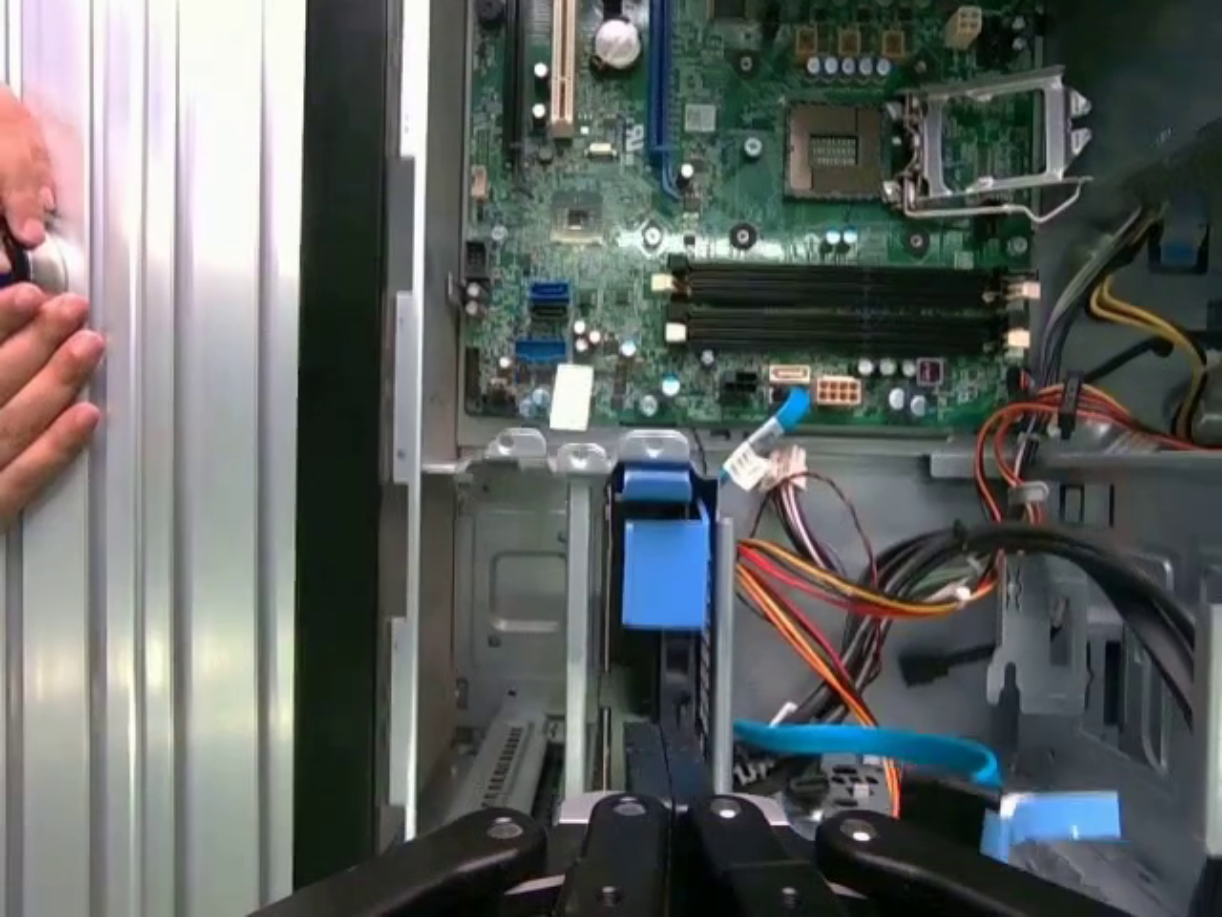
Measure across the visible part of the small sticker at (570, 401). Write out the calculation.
Physical span ≈ 2.5 cm
Opposite edges: (567, 430), (575, 363)
Span in pixels = sqrt((575 - 567)^2 + (430 - 363)^2) = 67 px
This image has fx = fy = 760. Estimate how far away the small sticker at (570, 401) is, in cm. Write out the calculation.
Depth = focal length * physical span / span in pixels = 760 * 2.5 / 67 = 28.4 cm
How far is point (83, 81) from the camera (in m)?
0.34
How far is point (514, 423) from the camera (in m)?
0.33
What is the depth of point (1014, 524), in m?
0.28
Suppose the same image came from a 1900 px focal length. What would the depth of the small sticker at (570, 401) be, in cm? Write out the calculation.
Depth = focal length * physical span / span in pixels = 1900 * 2.5 / 67 = 70.9 cm
